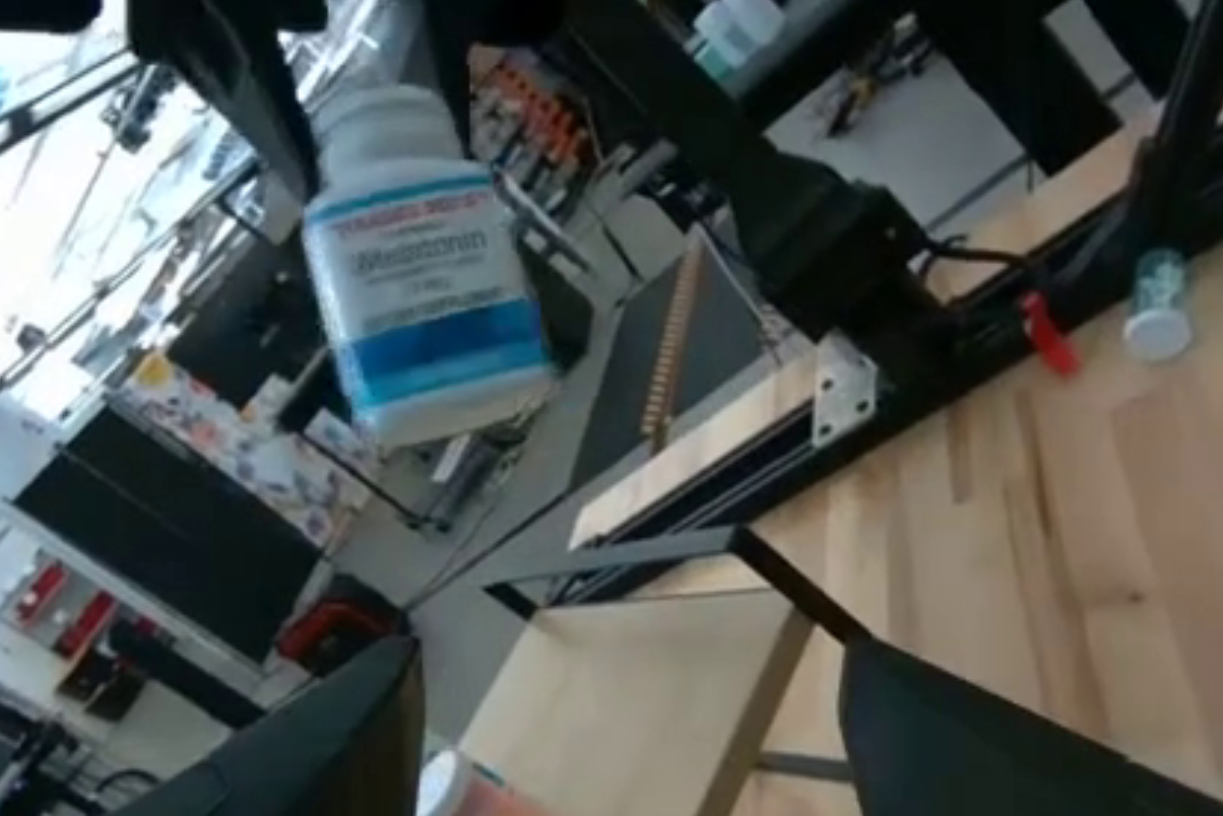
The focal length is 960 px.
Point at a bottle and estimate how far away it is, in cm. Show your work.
Location: (426, 300)
Edge pixels: (366, 89), (463, 430)
Span in the image = √((463 − 366)² + (430 − 89)²) = 355 px
Actual span ≈ 10.1 cm
Depth = focal length × actual span ÷ span in the image = 960 × 10.1 ÷ 355 = 27.3 cm
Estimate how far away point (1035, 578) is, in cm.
44.4
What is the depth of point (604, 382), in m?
3.85
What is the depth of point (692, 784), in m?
0.31
